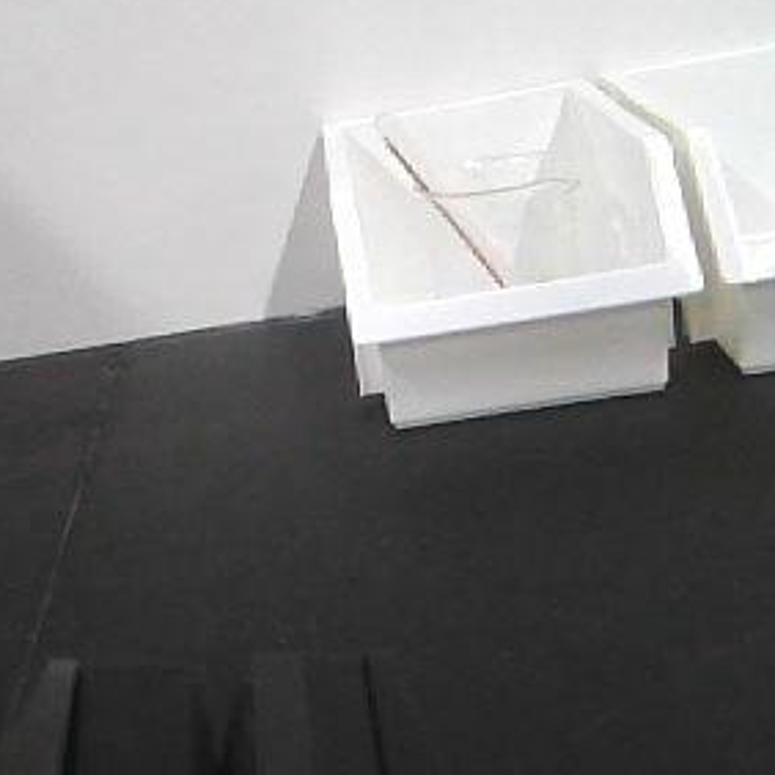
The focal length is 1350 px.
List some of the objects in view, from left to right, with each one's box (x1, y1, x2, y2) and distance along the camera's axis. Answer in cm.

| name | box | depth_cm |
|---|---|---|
| white plastic bin | [324, 82, 701, 426] | 72.6 |
| clear plastic cup | [426, 154, 580, 286] | 76.1 |

